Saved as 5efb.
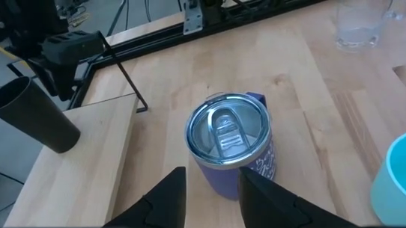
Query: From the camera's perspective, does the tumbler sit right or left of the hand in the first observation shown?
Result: Left
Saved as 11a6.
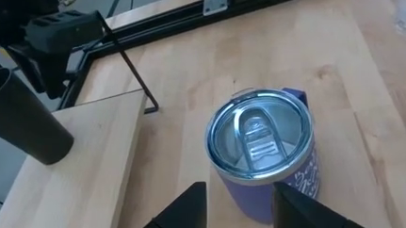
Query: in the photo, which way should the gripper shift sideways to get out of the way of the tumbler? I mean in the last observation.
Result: Right
